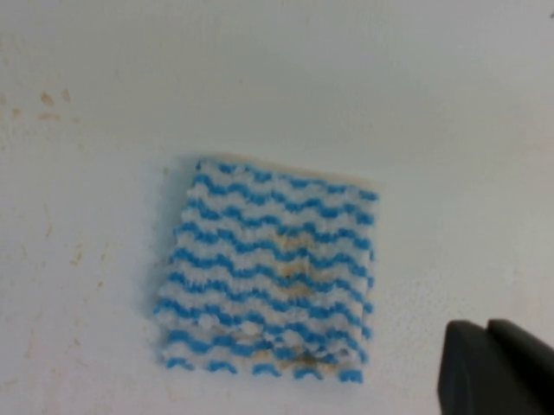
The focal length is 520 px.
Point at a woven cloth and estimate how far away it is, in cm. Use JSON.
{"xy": [269, 272], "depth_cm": 28.2}
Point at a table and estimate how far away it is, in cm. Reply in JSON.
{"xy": [450, 104], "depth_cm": 35.3}
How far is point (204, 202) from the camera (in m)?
0.290
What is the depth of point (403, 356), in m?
0.287
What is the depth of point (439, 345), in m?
0.292
